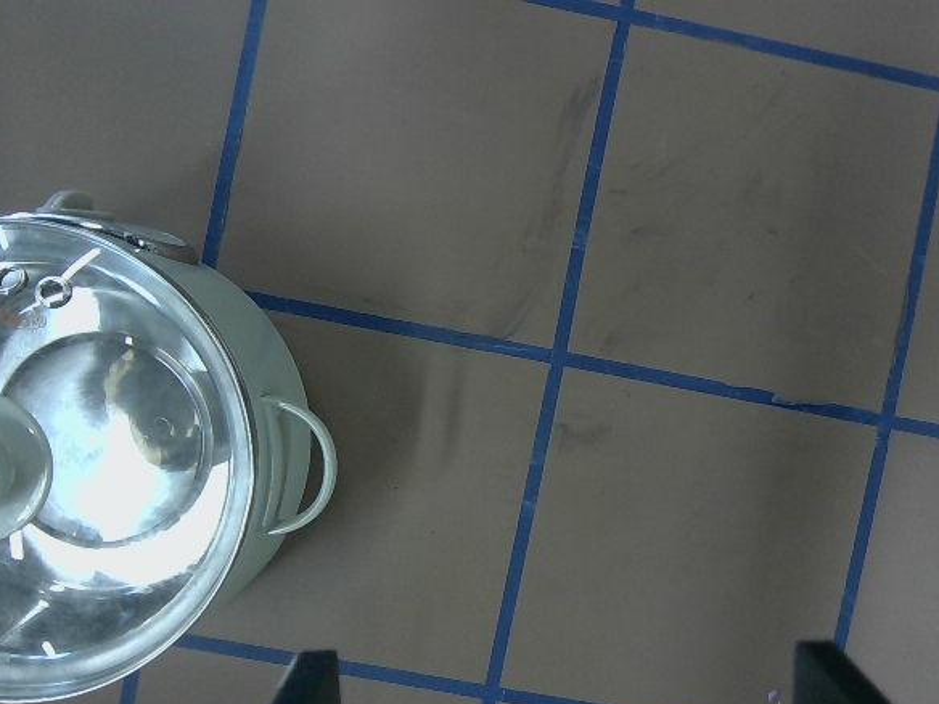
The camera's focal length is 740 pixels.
Expressed in the hand's own frame, the displacement to the pot at x=153, y=426 is 9.0 inches to the left, 0.2 inches up and 11.6 inches forward.
